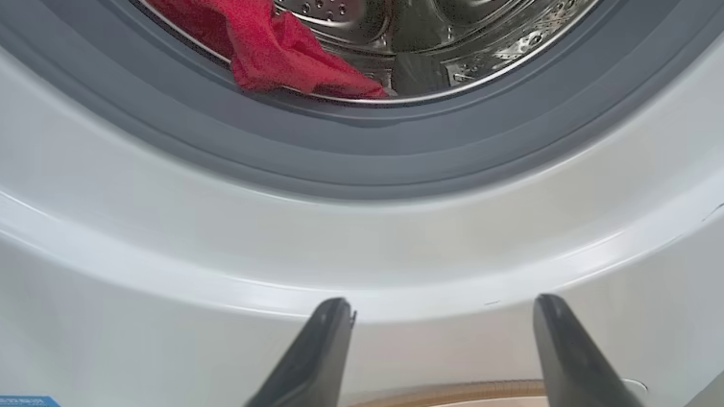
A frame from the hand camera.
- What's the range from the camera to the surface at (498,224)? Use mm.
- 256 mm.
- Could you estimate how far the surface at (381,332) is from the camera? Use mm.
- 294 mm.
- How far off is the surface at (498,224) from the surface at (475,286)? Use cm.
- 4.8 cm.
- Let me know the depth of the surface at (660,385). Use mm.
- 354 mm.
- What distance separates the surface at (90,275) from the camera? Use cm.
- 26.3 cm.
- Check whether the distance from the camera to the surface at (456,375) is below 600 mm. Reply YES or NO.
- YES.
